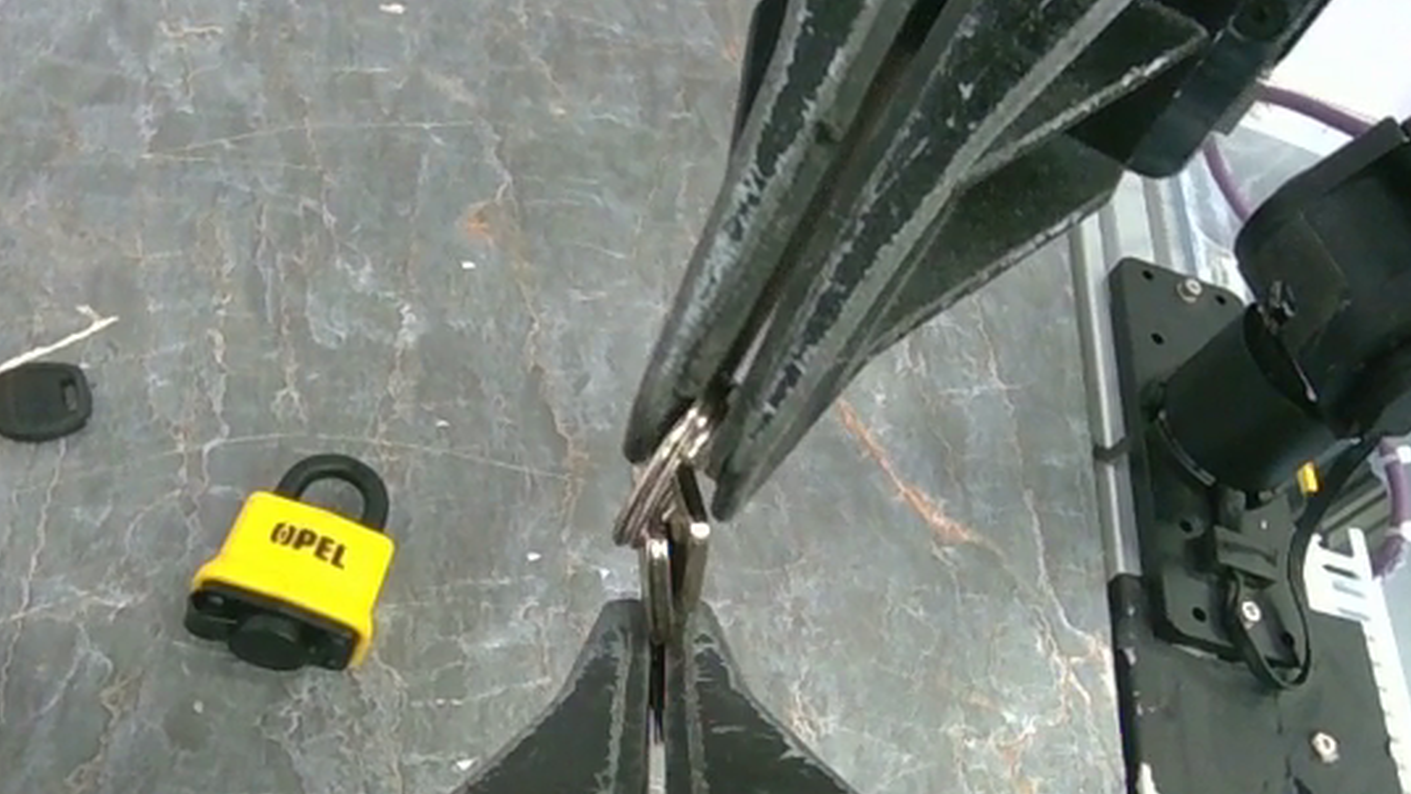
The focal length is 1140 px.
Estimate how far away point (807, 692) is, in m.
0.375
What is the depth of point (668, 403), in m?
0.111
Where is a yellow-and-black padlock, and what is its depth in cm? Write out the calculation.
Pixel: (290, 584)
Edges: (227, 542), (383, 580)
Size in pixels = √((383 - 227)² + (580 - 542)²) = 161 px
Actual size ≈ 4.3 cm
Depth = focal length × actual size / size in pixels = 1140 × 4.3 / 161 = 30.4 cm
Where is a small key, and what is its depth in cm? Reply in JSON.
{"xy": [32, 403], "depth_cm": 34.1}
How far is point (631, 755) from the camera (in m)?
0.094
